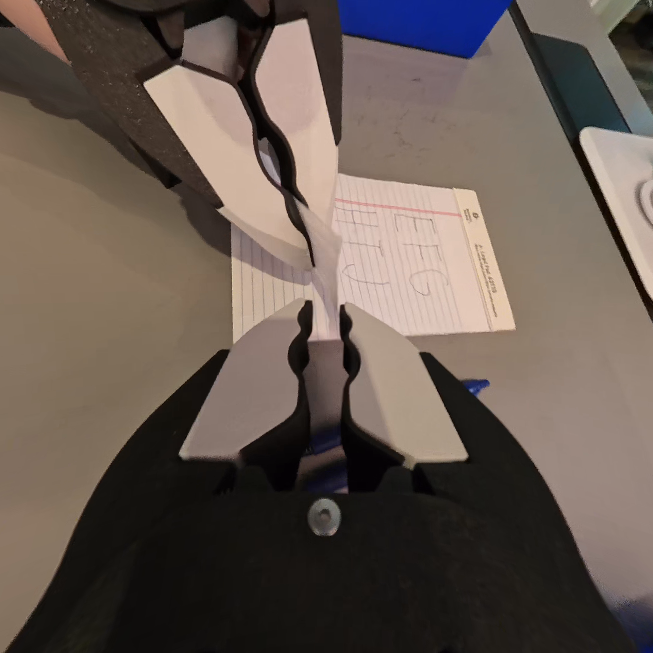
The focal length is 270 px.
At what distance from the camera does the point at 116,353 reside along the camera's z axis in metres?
0.15

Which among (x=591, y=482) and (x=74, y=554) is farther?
(x=591, y=482)

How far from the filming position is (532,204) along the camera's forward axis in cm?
25.8

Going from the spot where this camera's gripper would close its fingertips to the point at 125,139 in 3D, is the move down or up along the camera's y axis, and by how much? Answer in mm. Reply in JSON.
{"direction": "up", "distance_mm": 116}

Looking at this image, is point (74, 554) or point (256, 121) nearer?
point (74, 554)

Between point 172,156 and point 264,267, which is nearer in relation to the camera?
point 172,156

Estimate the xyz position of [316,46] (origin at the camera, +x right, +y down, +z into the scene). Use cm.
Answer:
(-0.4, -10.4, 10.2)

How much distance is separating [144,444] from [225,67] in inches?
5.46

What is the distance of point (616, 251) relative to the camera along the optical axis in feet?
0.87

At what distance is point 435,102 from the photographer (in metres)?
0.27

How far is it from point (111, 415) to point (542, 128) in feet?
1.50

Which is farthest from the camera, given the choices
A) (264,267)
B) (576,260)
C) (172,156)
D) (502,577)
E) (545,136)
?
(545,136)

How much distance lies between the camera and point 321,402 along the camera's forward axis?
0.540 feet

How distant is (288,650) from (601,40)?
0.70 meters

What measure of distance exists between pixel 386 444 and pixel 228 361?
5.3 centimetres

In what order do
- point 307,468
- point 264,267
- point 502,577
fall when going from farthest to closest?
point 264,267
point 307,468
point 502,577

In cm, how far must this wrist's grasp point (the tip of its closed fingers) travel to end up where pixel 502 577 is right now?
11.5

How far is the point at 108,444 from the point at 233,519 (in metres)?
0.13

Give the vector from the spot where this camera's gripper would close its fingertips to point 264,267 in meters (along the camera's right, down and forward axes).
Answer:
(-0.040, -0.028, 0.036)

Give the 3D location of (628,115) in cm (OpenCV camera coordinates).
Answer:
(38.1, -26.6, 34.6)

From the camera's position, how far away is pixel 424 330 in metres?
0.19

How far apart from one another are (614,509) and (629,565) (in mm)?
31

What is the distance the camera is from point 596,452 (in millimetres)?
196

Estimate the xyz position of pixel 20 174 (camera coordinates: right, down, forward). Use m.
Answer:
(-0.182, -0.090, 0.163)

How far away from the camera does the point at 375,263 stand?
19.8cm

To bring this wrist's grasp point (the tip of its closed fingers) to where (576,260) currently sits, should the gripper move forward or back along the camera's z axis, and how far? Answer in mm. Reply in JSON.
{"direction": "forward", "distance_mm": 106}

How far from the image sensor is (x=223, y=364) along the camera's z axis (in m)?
0.09
